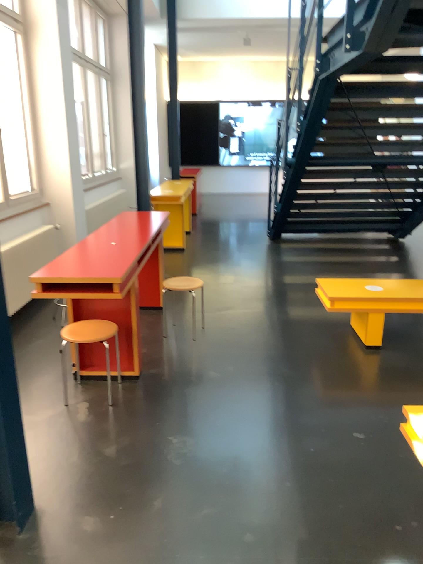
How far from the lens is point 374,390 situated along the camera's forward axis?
3104 mm

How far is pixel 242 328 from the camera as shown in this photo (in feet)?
13.5

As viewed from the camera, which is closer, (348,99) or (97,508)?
(97,508)

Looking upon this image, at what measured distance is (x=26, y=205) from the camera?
477 cm

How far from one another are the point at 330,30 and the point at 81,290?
2.81 m

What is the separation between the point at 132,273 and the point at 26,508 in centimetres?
128

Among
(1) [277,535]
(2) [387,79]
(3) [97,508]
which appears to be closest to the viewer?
(1) [277,535]

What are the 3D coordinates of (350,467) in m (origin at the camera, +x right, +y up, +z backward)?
(0.71, -0.97, -2.37)

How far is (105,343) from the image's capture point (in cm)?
325

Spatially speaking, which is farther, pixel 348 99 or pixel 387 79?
pixel 348 99

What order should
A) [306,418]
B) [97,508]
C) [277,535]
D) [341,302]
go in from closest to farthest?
[277,535] < [97,508] < [306,418] < [341,302]

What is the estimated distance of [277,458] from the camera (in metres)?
2.44

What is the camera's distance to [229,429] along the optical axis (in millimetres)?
2686

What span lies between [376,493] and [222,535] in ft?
2.51

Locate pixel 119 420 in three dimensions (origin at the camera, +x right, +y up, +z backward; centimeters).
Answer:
(-54, -86, -277)

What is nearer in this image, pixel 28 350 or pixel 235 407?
pixel 235 407

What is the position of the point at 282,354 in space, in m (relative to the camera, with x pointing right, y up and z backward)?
(0.55, -0.61, -3.62)

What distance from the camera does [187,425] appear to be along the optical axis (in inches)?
107

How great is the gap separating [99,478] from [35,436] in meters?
0.55

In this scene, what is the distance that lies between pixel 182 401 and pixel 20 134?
3.21 meters

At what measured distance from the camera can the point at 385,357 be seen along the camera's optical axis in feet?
11.9

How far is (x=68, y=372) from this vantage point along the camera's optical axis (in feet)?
10.9

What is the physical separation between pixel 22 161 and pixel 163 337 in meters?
2.35
